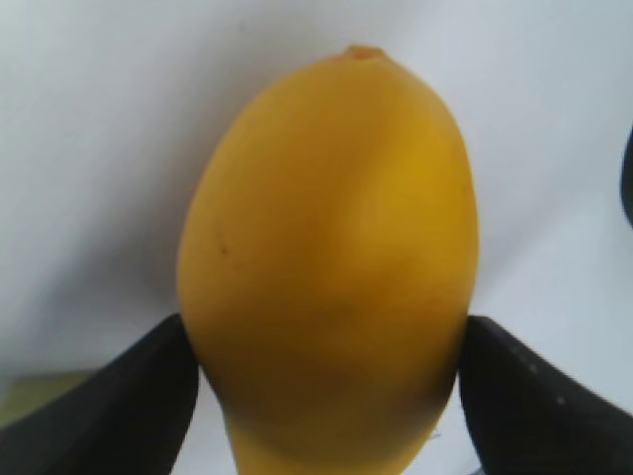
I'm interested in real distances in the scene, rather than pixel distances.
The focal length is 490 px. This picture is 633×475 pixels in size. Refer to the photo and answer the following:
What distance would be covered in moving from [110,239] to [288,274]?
67 millimetres

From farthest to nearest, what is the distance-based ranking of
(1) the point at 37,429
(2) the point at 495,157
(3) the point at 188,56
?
(2) the point at 495,157
(3) the point at 188,56
(1) the point at 37,429

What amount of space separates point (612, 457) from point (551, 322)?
12.8 cm

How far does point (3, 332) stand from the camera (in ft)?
0.430

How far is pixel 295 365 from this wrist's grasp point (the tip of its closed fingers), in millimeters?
37

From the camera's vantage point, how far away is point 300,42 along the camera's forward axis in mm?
117

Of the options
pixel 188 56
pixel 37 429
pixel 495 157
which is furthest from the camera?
pixel 495 157

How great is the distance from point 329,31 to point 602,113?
0.088m

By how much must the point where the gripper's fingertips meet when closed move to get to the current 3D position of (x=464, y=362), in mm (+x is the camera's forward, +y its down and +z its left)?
(-4, -2, -32)

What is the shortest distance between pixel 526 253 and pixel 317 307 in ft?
0.356

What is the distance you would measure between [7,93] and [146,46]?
0.103 ft

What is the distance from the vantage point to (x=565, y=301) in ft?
0.589

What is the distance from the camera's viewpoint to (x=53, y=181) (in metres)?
0.117

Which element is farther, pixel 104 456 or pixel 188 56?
pixel 188 56

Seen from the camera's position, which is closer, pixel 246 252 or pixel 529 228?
pixel 246 252

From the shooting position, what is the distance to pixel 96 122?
0.113m

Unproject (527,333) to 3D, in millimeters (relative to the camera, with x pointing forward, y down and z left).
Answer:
(182, 42, -78)

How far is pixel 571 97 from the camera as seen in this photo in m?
0.141

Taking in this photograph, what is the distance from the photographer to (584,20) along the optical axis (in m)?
0.132

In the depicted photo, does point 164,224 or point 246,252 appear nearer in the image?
point 246,252

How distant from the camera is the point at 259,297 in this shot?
0.271ft

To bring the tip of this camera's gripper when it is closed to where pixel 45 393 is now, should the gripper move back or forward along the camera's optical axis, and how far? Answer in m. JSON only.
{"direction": "forward", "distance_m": 0.018}

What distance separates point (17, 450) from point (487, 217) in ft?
0.433

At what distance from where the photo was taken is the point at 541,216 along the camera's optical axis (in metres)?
0.159

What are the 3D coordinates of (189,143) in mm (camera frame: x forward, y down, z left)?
(121, -19, 32)

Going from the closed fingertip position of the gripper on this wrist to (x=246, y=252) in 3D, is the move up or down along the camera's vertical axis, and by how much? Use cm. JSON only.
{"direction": "up", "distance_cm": 3.0}

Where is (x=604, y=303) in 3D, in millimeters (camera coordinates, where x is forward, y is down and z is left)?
(185, 31, -109)
